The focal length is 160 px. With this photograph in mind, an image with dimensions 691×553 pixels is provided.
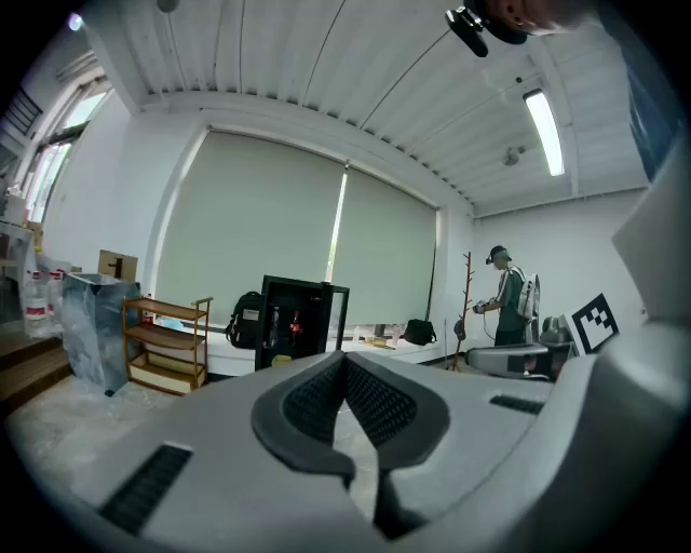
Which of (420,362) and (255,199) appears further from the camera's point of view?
(420,362)

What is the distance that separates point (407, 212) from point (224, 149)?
252.9 centimetres

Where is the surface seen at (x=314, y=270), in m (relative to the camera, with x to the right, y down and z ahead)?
(-0.319, -0.033, 1.728)

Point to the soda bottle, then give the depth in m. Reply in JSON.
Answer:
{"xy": [294, 323], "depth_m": 1.185}

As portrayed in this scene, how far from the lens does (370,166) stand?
1.914 m

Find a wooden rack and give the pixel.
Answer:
(166, 347)

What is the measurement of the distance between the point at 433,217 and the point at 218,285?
3195mm

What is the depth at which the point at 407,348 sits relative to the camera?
1934 mm

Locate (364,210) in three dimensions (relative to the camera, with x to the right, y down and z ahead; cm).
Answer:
(25.3, -80.7, 197.8)

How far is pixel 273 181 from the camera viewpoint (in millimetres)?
1532

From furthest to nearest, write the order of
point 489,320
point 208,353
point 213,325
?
point 489,320 → point 213,325 → point 208,353

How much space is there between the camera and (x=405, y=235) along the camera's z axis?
225.3 centimetres

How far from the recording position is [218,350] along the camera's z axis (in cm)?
114.8

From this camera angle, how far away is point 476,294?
100.95 inches

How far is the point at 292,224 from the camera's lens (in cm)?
162.2

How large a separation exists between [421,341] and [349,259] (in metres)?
1.495

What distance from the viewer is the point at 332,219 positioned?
180.7 cm

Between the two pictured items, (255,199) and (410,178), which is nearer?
(255,199)

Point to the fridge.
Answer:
[270,323]

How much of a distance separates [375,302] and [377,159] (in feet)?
6.186
